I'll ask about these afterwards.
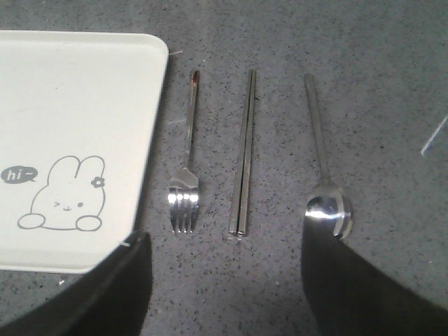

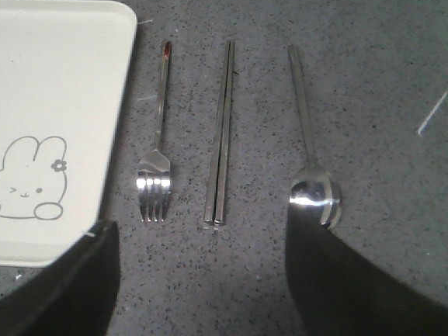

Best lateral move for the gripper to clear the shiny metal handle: left.
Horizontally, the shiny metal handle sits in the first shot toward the right.
